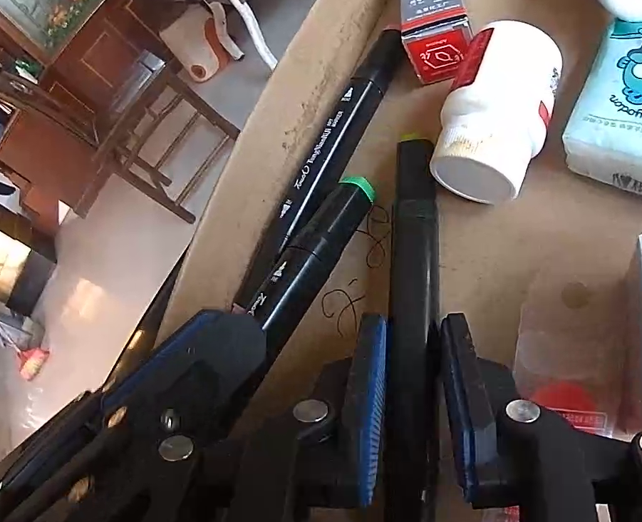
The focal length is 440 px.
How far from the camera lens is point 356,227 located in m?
0.157

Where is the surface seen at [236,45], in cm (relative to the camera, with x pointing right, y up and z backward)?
(-48.0, 109.7, -206.7)

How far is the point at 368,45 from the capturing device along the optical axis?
8.13 inches

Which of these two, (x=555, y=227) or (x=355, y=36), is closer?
(x=555, y=227)

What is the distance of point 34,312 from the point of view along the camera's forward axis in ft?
8.214

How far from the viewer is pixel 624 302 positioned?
0.099m

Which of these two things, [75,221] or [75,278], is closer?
[75,278]

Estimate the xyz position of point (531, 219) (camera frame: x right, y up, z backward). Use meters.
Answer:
(0.065, 0.012, -0.123)

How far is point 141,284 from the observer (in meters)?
1.711

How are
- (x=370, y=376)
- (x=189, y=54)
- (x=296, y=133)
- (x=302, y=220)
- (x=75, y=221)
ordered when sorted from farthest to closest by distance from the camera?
(x=75, y=221), (x=189, y=54), (x=296, y=133), (x=302, y=220), (x=370, y=376)

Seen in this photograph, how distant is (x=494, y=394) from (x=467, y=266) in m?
0.054

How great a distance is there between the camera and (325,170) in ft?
0.556

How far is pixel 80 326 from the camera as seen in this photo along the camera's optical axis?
6.424 ft

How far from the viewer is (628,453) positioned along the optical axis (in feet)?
0.200

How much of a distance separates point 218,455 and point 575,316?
0.097 meters

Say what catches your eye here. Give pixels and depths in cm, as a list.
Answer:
- yellow-capped marker (412, 291): 12.2 cm
- white bottle (499, 105): 11.0 cm

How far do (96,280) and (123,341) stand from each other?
527mm

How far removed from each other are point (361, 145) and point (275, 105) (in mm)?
42
